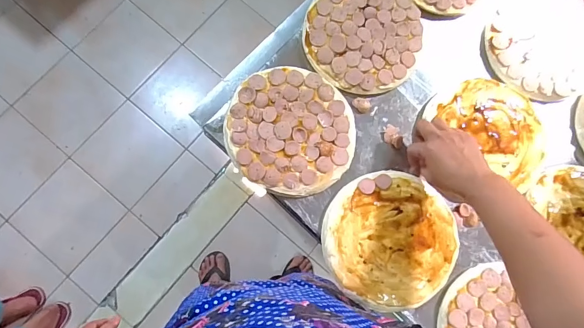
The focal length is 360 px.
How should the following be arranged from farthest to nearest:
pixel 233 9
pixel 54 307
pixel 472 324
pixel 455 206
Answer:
pixel 233 9
pixel 54 307
pixel 455 206
pixel 472 324

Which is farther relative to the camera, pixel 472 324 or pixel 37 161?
pixel 37 161

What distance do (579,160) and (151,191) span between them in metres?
1.282

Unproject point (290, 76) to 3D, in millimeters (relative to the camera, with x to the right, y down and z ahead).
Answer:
(-2, -140, 571)

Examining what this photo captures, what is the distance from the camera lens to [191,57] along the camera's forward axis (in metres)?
1.509

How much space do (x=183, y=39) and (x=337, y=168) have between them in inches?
48.53

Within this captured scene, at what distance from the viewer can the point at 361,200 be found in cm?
54.9

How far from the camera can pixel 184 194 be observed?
1.364 metres

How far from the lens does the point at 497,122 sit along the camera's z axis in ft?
1.936

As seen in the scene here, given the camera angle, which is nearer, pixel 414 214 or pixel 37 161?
pixel 414 214

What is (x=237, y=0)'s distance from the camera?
1.539 meters

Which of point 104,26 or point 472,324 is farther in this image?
point 104,26

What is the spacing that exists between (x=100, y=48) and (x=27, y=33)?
31.6cm

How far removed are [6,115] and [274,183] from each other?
144.1 cm

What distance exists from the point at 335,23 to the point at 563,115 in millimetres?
463

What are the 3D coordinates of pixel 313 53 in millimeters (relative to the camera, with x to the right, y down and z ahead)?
(36, -180, 583)

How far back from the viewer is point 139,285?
1.292 m

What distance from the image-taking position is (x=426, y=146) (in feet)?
1.646

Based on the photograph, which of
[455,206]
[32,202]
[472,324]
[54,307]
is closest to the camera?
[472,324]

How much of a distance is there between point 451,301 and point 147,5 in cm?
162.5

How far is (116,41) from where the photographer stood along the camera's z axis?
1.527 m

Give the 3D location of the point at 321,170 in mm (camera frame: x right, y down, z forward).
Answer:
(46, 10, 550)

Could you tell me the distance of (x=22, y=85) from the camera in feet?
4.753
